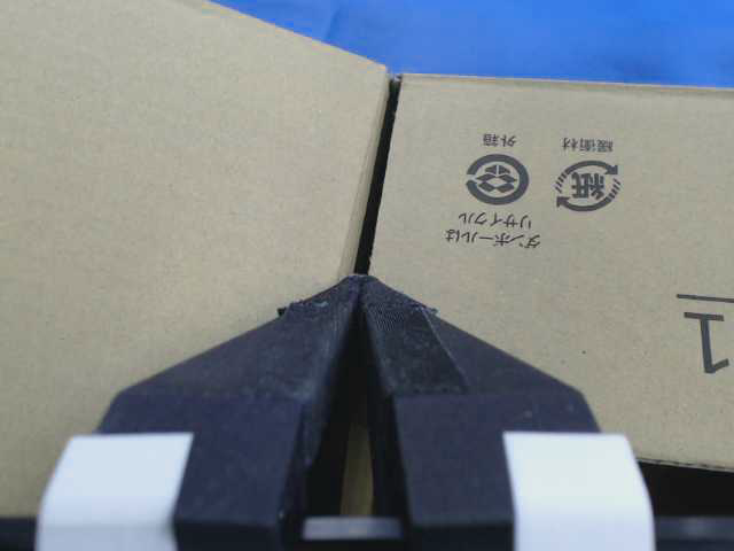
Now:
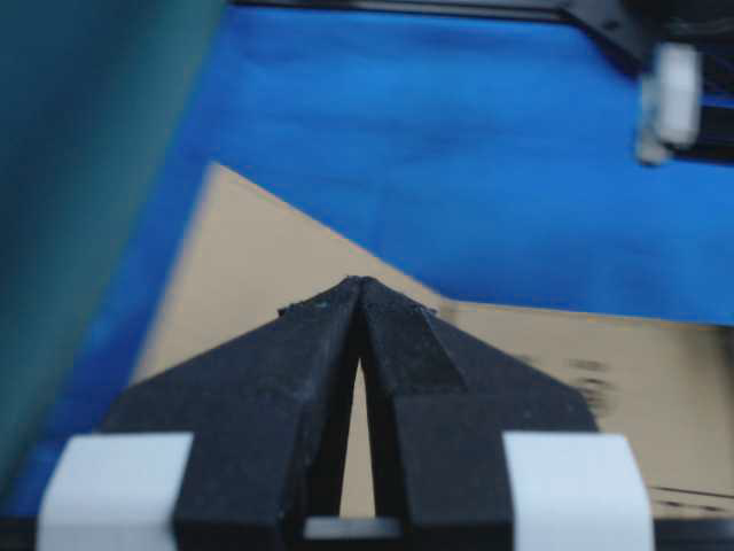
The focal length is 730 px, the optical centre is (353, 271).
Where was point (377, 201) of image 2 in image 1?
[330, 21]
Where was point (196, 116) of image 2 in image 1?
out of view
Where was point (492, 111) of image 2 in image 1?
out of view
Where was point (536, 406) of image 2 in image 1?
on the gripper
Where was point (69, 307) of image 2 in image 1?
out of view
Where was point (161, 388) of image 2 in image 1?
on the gripper
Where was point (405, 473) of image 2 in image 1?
on the gripper
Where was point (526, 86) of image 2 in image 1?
out of view
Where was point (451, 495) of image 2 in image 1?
on the gripper
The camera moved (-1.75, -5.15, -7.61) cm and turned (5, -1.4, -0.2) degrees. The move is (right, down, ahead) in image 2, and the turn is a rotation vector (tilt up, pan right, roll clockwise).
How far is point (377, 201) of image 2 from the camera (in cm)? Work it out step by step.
Match in image 1: (330, 21)
Lens distortion: small
Corrected for the turn = (330, 21) rotated by (-5, 1.4, 0.2) degrees = (349, 90)
Disparity in y = 90 - 201 = -111 px
Pixels from centre = 90 - 271 = -181 px
Depth = (focal length * move down - pixels from centre * move ahead) / disparity = (730 * (-5.15) - (-181) * (-7.61)) / (-111) = (-3759.5 - 1377.41) / (-111) = -5136.91 / (-111) = 46.3 cm
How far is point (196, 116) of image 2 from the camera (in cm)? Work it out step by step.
Match in image 1: out of view, so can't triangulate
Estimated depth: about 51.6 cm
